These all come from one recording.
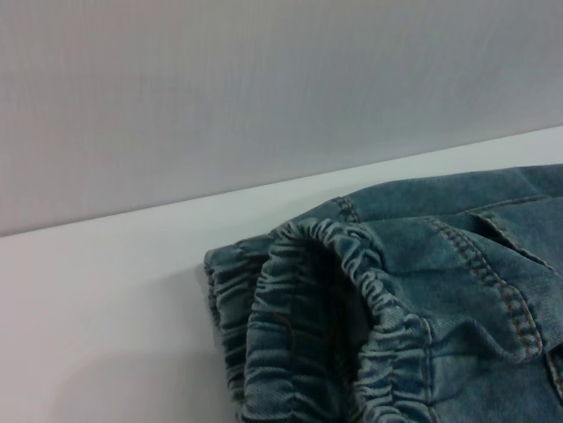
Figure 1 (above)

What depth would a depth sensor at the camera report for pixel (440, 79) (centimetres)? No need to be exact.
33 centimetres.
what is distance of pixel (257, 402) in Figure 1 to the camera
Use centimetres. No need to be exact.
22 centimetres.
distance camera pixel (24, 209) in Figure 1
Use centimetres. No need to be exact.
28 centimetres.
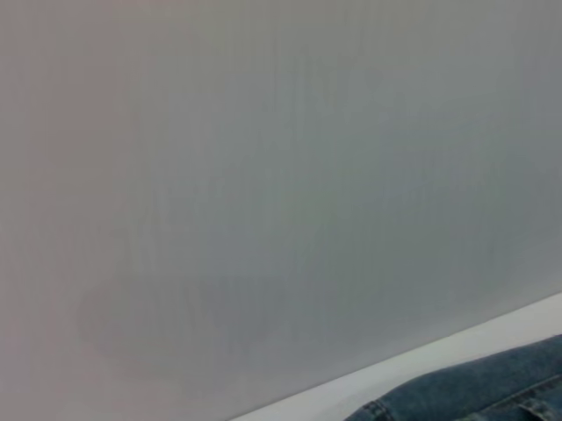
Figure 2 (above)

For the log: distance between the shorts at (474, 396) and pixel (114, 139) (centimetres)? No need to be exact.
25 centimetres.
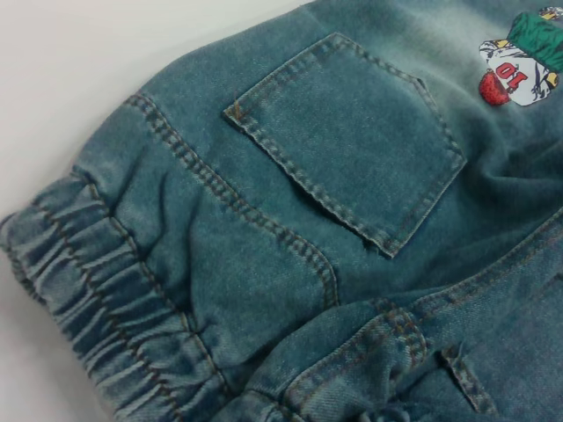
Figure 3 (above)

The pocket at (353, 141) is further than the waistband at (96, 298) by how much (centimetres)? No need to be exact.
10 centimetres.
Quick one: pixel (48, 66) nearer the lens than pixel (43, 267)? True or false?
False.
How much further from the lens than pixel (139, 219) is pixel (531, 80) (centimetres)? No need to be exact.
17 centimetres.
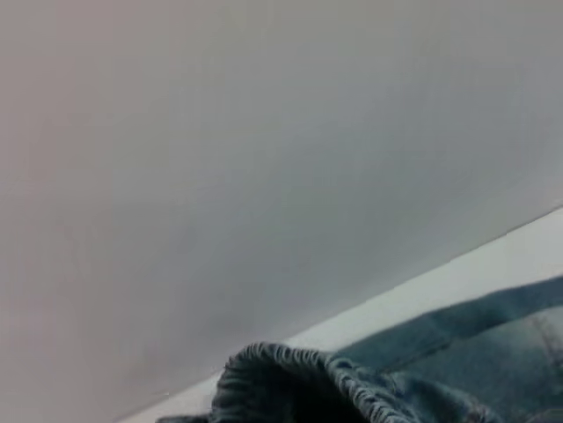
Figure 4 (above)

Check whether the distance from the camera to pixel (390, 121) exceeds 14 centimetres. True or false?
True.
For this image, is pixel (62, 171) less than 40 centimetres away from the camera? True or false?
True.
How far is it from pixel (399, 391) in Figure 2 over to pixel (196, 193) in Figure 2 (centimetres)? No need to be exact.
17 centimetres.
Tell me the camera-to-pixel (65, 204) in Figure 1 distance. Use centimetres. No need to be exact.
29 centimetres.
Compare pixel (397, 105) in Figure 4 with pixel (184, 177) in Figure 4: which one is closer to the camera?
Pixel (184, 177) in Figure 4.
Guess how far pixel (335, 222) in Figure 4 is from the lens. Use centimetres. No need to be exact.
34 centimetres.
